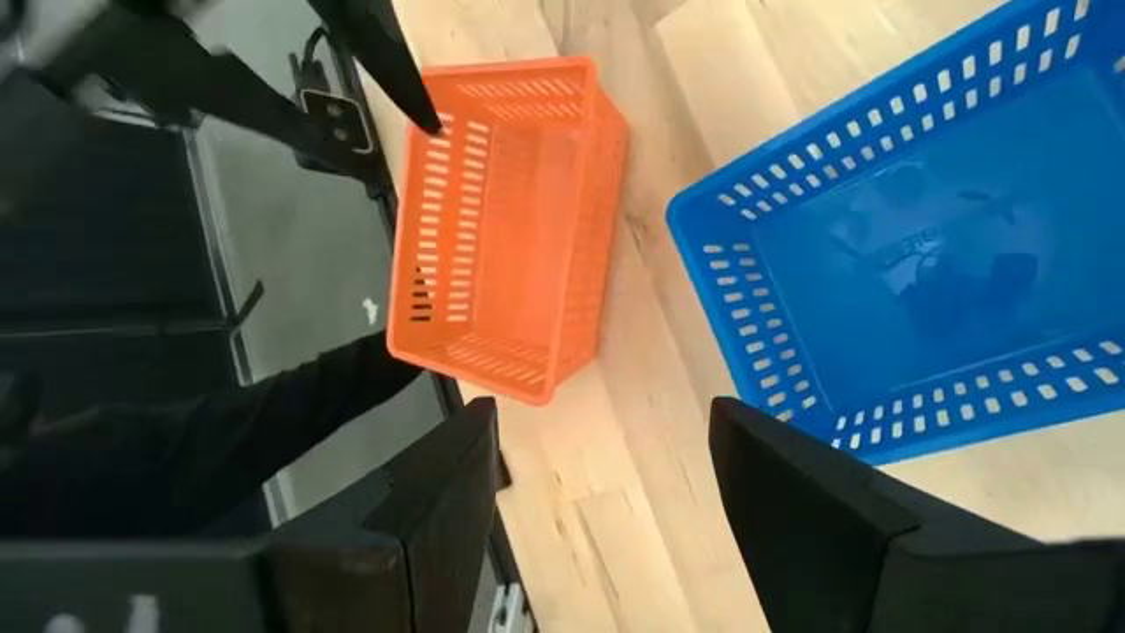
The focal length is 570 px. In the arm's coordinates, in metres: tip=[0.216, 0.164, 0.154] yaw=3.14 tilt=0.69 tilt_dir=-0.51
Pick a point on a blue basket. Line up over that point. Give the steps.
Blue basket: pixel (900, 245)
Where the gripper would land: (811, 350)
Offset right in the image ≈ 0.033 m
Offset up in the image ≈ 0.044 m
Image right, in the arm's axes = (cos(yaw), sin(yaw)) = (cos(3.14), sin(3.14)) = (-1.000, 0.002)
Image up, in the arm's axes = (-sin(yaw), cos(yaw)) = (-0.002, -1.000)
Move = offset right × image right + offset up × image up = 0.033 × (-1.000, 0.002) + 0.044 × (-0.002, -1.000) = (-0.033, -0.044) m
New position = tip + move = (0.216, 0.164) + (-0.033, -0.044) = (0.183, 0.120) m
Length of the move = √((-0.033)² + (-0.044)²) = 0.055 m
Already lined up (within 0.02 m)? 0.055 ≥ 0.02, so no
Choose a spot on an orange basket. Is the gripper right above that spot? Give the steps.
Orange basket: pixel (514, 178)
Where the gripper would land: (811, 350)
Offset right in the image ≈ -0.163 m
Offset up in the image ≈ 0.092 m
Image right, in the arm's axes = (cos(yaw), sin(yaw)) = (cos(3.14), sin(3.14)) = (-1.000, 0.002)
Image up, in the arm's axes = (-sin(yaw), cos(yaw)) = (-0.002, -1.000)
Move = offset right × image right + offset up × image up = -0.163 × (-1.000, 0.002) + 0.092 × (-0.002, -1.000) = (0.163, -0.092) m
New position = tip + move = (0.216, 0.164) + (0.163, -0.092) = (0.379, 0.072) m
Length of the move = √(0.163² + (-0.092)²) = 0.187 m
Lined up (within 0.02 m)? 0.187 ≥ 0.02, so no
